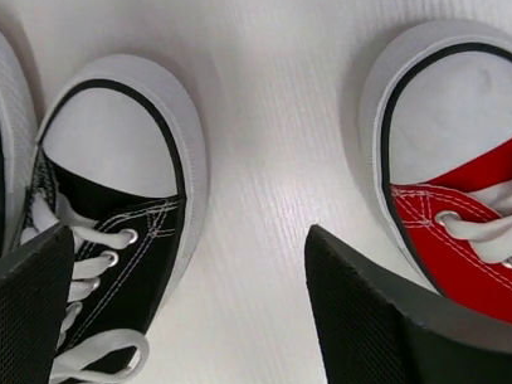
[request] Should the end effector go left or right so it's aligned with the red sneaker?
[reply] right
